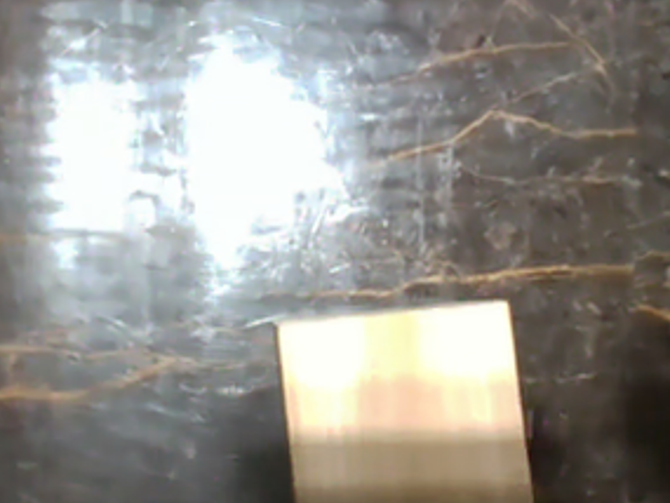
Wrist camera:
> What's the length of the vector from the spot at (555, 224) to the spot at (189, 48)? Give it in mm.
122 mm
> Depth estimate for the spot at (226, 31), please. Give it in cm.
32.2 cm
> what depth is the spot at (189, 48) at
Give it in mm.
321 mm
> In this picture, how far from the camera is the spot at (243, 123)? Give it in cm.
32.1 cm
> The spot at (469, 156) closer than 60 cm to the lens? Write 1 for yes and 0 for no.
1
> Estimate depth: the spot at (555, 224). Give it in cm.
32.7 cm
